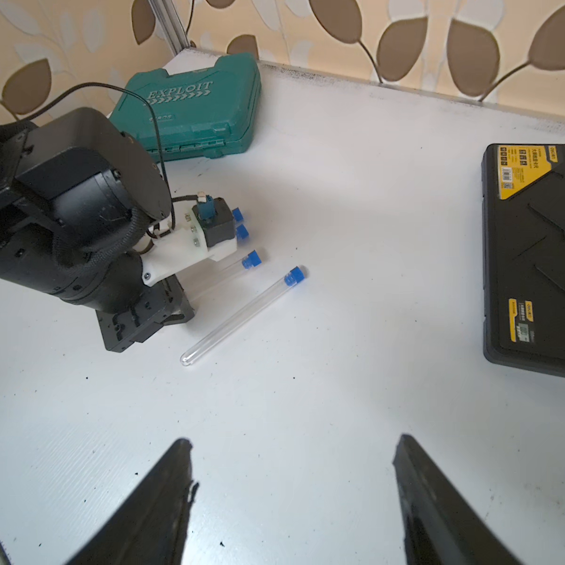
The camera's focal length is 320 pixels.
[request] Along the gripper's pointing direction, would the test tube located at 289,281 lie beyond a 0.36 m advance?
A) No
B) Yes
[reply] A) No
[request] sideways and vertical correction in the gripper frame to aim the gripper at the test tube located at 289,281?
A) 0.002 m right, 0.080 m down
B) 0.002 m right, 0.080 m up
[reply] A) 0.002 m right, 0.080 m down
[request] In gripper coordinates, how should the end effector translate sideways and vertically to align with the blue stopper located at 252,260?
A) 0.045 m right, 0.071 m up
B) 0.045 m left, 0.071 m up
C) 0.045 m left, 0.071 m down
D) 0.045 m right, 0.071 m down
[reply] C) 0.045 m left, 0.071 m down
